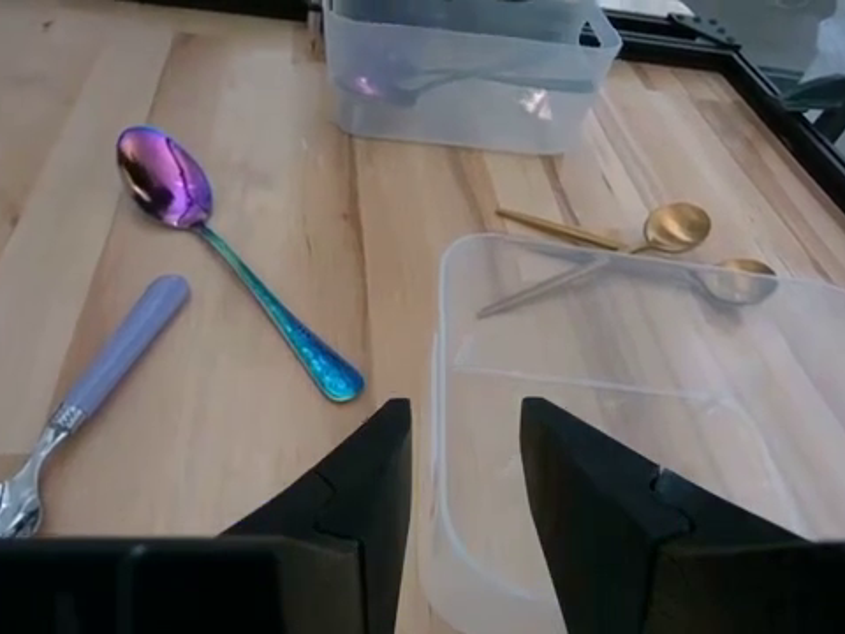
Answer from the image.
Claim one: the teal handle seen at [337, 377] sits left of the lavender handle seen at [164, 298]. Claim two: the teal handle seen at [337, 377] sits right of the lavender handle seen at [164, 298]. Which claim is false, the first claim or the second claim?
The first claim.
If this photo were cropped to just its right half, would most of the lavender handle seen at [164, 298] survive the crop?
No.
